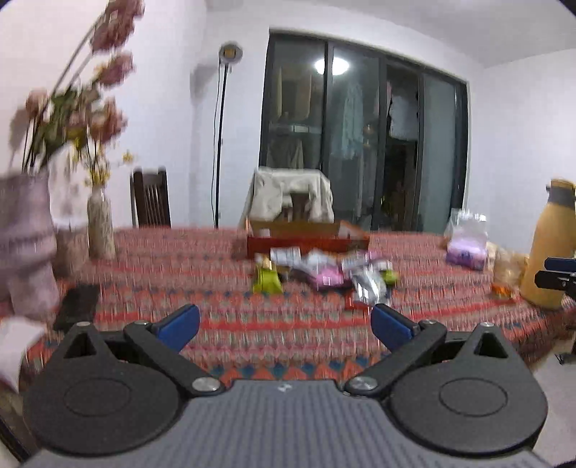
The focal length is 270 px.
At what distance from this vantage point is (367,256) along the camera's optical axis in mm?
598

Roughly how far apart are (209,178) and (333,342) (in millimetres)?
2029

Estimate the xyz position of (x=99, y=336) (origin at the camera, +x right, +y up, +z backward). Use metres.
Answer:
(-0.064, -0.033, -0.072)

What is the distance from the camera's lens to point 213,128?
2.04m

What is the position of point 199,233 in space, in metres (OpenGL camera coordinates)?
(-0.297, 0.023, -0.901)

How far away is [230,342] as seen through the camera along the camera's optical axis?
0.34 meters

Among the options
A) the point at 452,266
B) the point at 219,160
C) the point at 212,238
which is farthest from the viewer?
the point at 219,160

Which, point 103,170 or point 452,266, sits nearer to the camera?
point 103,170

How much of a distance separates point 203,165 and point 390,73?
223.7 cm

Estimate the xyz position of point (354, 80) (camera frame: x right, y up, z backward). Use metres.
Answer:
(0.682, 1.602, -2.293)

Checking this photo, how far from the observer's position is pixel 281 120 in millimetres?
2313

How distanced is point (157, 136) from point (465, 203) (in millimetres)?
3070

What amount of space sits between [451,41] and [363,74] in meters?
1.33

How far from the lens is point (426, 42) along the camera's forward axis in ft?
6.63

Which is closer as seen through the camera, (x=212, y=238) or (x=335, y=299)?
(x=335, y=299)

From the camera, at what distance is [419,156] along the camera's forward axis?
2.45 m

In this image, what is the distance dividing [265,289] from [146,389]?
450 millimetres

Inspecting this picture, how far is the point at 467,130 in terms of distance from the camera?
7.839 feet

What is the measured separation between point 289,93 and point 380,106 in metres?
0.90

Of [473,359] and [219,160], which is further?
[219,160]

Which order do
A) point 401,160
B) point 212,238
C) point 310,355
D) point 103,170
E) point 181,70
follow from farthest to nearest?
point 401,160
point 181,70
point 212,238
point 103,170
point 310,355

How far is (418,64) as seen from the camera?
213.3cm

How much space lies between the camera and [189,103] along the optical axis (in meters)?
1.81
